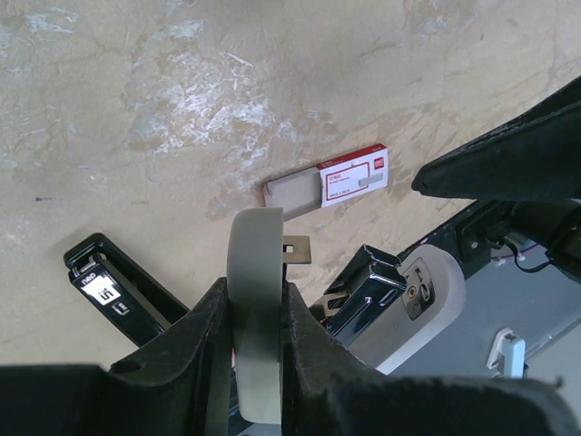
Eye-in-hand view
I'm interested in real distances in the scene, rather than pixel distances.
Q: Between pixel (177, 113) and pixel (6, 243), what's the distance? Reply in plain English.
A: I'd say 14.0 centimeters.
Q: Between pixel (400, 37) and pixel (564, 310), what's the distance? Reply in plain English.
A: I'd say 73.8 centimeters.
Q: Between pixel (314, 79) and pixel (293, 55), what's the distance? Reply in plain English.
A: I'd say 2.5 centimeters.
